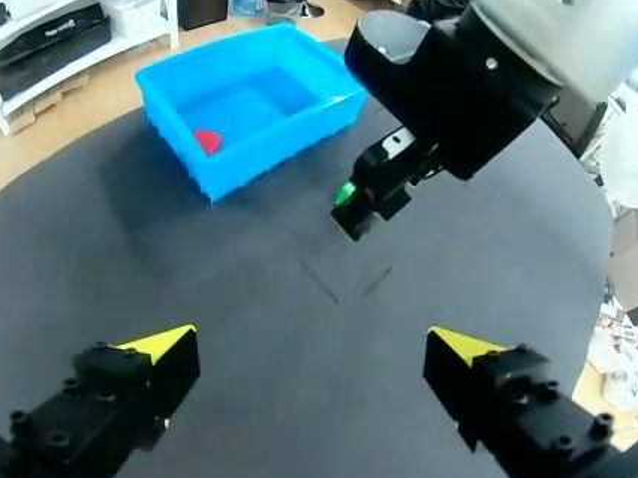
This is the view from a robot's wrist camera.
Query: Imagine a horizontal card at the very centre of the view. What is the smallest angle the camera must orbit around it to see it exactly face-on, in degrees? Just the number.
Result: 29
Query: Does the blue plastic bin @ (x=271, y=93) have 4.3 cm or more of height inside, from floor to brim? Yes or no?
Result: yes
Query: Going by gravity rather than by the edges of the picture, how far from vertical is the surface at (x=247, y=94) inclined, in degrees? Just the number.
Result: 87
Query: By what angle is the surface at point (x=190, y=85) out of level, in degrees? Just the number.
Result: 84
